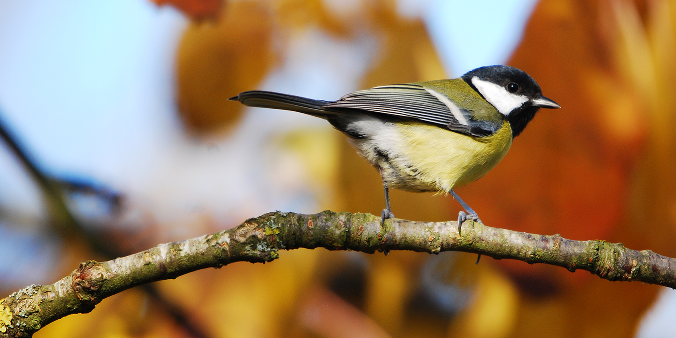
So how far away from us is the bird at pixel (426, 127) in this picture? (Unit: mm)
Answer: ~210mm
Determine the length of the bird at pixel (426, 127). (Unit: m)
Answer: ~0.135m
